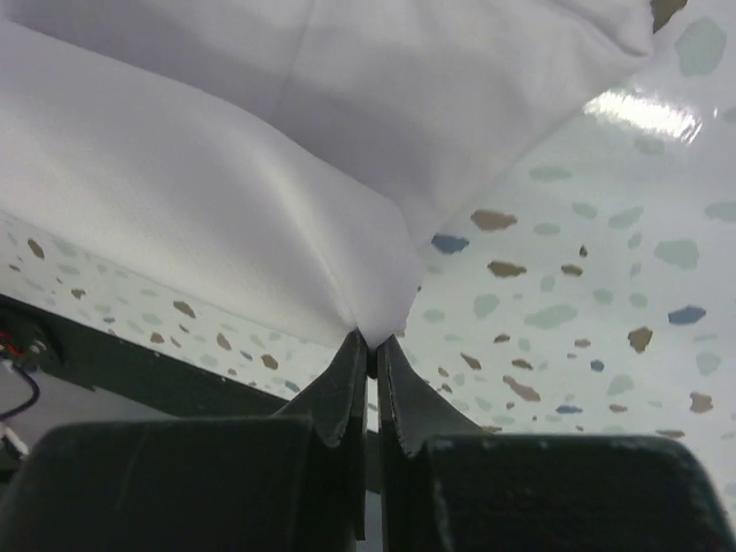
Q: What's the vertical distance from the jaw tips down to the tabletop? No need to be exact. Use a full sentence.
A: To bring its tips level with the tabletop, the hand must descend 92 millimeters.
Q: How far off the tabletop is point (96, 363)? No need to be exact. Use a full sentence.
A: Point (96, 363) is 0 millimeters above the tabletop.
